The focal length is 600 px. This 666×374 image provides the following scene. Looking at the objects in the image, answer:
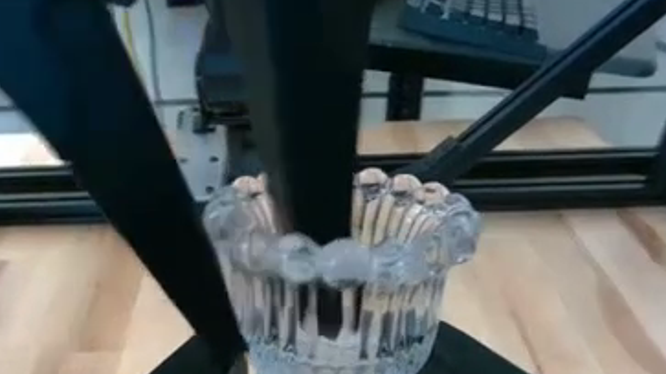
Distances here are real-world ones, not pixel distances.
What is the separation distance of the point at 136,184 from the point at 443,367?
0.049 m

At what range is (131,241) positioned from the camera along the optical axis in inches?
2.72

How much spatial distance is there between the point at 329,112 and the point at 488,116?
0.452m

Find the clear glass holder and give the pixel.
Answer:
(333, 336)

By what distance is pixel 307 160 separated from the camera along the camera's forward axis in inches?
2.79

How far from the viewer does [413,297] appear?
78mm

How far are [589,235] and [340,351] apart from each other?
1.561 ft

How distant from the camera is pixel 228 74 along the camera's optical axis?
0.419 meters

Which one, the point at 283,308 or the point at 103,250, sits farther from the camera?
the point at 103,250

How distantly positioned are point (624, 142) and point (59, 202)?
534 millimetres

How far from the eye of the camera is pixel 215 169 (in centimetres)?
48.8

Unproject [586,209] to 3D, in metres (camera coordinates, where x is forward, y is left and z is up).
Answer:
(0.542, -0.218, -0.021)

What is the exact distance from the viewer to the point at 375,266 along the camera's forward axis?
7.5 centimetres

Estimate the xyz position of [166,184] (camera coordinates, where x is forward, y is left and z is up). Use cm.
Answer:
(6.8, 2.0, 0.0)

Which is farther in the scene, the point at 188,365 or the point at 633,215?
the point at 633,215

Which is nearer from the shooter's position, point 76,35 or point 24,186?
point 76,35

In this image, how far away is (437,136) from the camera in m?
0.640

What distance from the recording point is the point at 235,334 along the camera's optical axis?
0.267ft
